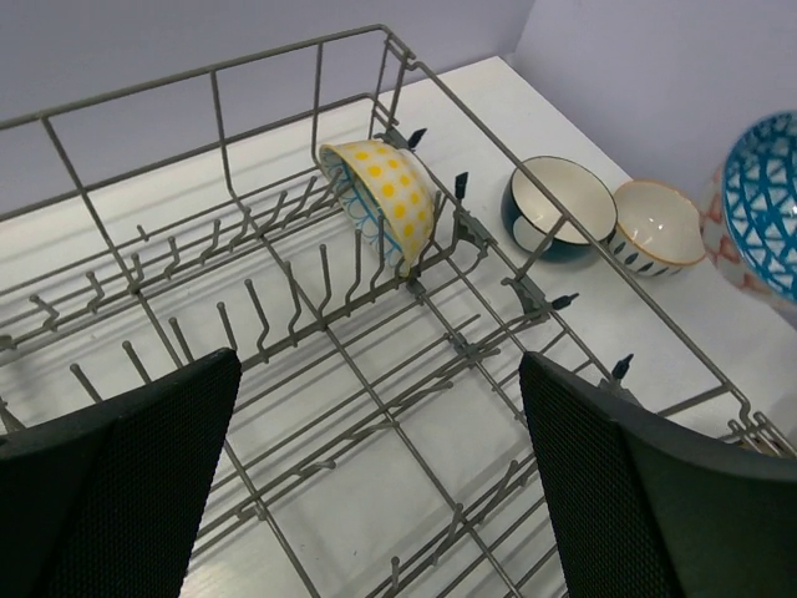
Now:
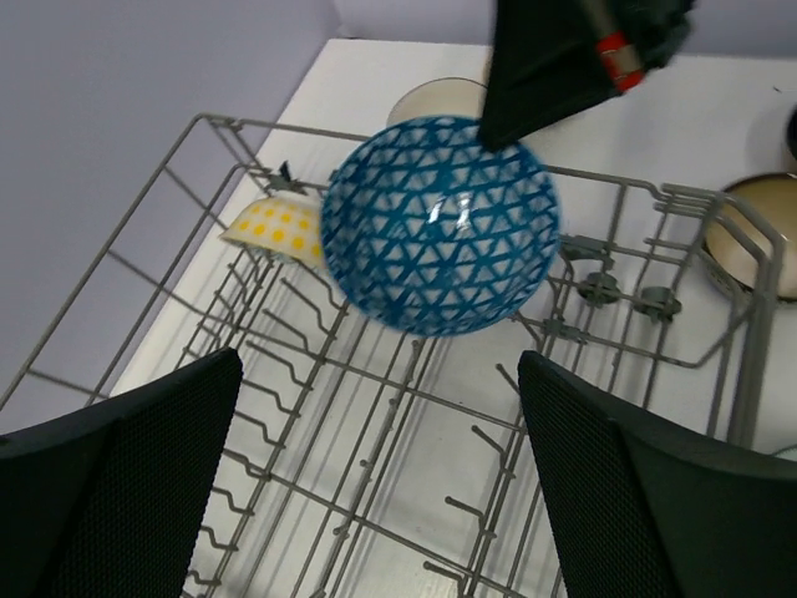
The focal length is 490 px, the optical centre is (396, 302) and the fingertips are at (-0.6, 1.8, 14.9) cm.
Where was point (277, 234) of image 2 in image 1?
[387, 188]
